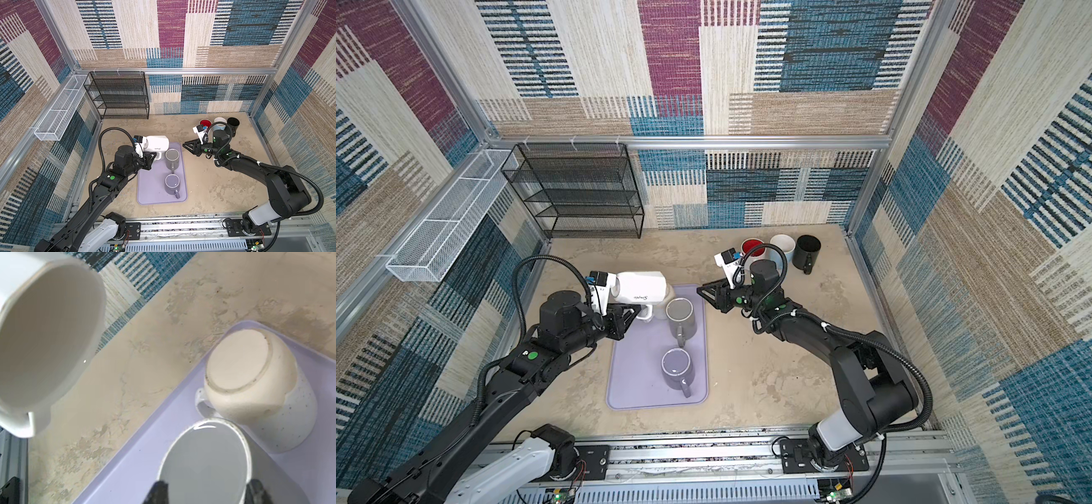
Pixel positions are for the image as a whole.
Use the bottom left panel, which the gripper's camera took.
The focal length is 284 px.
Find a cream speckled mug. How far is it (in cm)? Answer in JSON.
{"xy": [258, 385], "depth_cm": 22.7}
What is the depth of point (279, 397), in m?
0.233
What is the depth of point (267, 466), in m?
0.197
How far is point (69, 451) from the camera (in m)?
0.475
